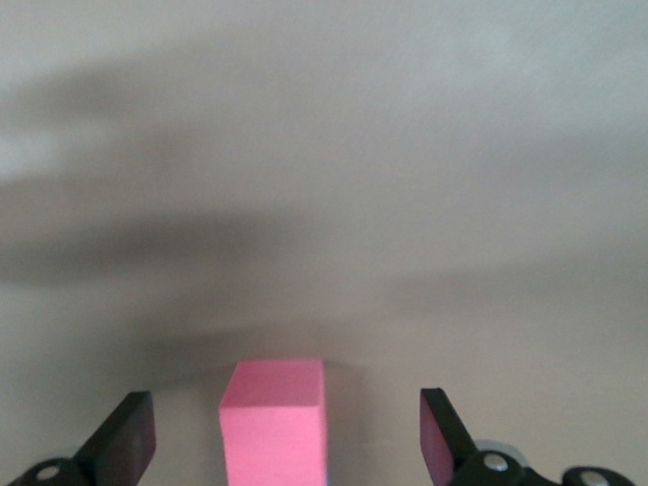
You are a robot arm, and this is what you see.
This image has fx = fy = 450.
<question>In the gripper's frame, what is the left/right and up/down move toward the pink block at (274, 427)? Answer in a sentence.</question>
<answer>It's 0.012m to the left and 0.054m down in the gripper's frame.</answer>
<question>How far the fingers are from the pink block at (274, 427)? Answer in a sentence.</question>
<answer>The separation between the fingertips and the pink block at (274, 427) measures 0.092m.</answer>
